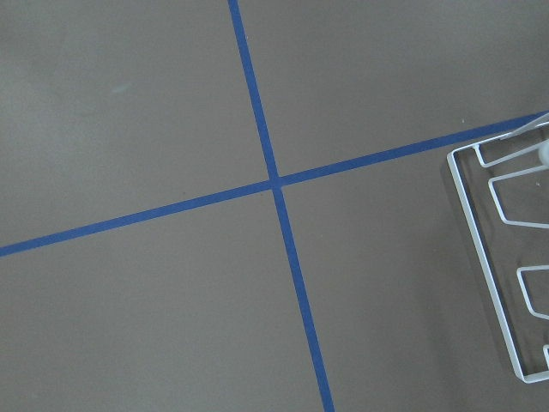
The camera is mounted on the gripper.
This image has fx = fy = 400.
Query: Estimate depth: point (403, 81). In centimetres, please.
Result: It's 41.5cm away.
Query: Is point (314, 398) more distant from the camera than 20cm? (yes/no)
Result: yes
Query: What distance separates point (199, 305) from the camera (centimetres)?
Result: 42.0cm from the camera.
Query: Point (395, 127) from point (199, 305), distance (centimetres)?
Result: About 27.7cm apart.
